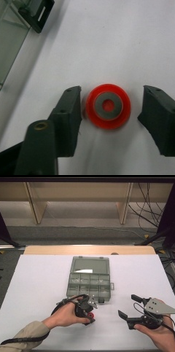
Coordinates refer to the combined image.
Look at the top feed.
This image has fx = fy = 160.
<question>Measure the straight-line distance from point (21, 9) to point (133, 26). In inches, please.</question>
<answer>3.0 inches.</answer>
<question>What is the direct line distance between point (72, 97) and point (154, 69), in inches?</question>
<answer>2.6 inches.</answer>
<question>Compute the depth of point (72, 97) in camera coordinates. In inches, please.</question>
<answer>3.2 inches.</answer>
<question>Distance from point (104, 112) to point (92, 164), in inches?</question>
<answer>1.4 inches.</answer>
<question>At what distance from the camera does point (151, 54) appear, in inches?</question>
<answer>4.5 inches.</answer>
